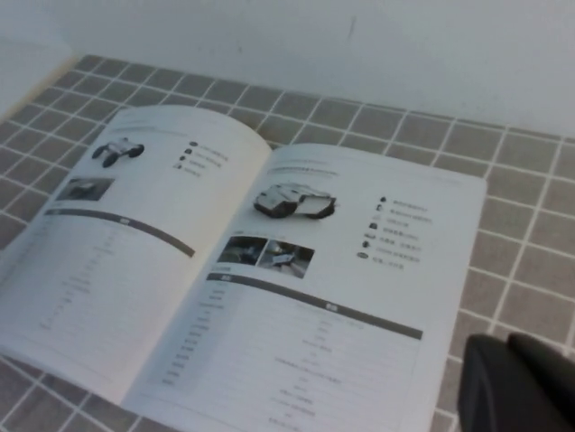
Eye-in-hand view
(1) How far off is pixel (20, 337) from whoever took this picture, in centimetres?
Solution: 41.0cm
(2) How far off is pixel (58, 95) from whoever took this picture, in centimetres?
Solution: 67.1cm
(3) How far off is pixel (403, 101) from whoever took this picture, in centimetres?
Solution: 54.4cm
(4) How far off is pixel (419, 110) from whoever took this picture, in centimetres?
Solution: 54.2cm
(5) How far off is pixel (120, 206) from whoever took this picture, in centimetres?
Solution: 48.7cm
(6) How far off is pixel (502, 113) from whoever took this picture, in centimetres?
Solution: 50.4cm
